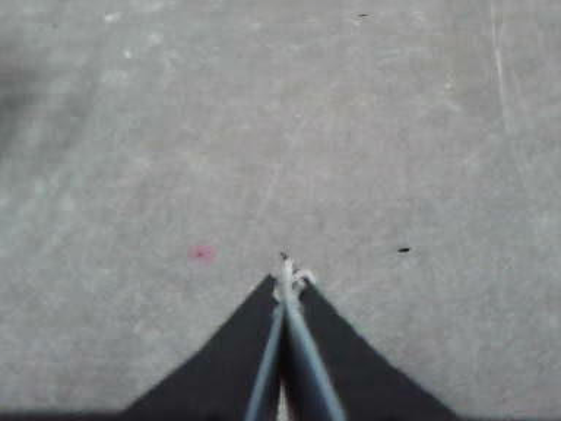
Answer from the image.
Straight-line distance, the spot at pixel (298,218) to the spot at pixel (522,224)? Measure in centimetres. Straight line: 10.2 cm.
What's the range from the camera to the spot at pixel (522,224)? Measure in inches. About 11.8 in.
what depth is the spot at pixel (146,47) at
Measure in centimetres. Estimated at 44.9 cm.
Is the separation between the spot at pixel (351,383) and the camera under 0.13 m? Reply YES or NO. YES
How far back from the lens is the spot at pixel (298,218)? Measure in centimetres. Roughly 30.9 cm from the viewpoint.
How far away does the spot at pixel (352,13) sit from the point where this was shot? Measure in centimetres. Around 47.4 cm.
